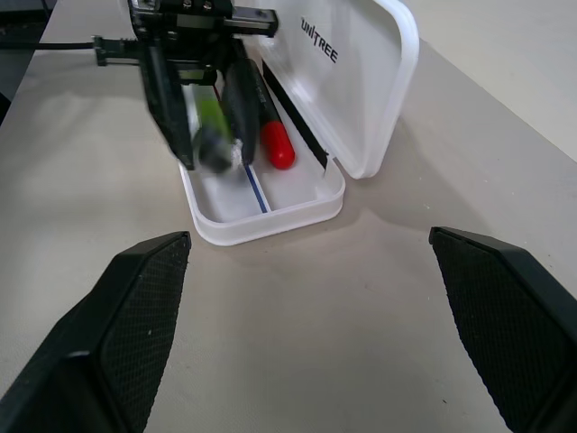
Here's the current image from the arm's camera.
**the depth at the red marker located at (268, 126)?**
236 mm

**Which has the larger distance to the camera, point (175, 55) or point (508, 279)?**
Point (175, 55)

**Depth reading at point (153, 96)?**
179 mm

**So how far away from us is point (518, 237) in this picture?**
196 mm

